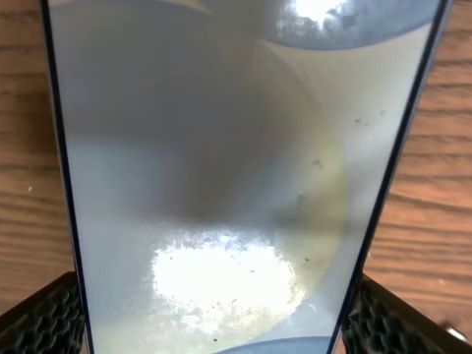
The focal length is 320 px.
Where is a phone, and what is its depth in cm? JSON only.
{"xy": [235, 102], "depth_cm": 6.4}
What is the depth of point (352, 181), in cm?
7.1
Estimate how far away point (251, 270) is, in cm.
8.2
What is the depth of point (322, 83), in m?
0.061
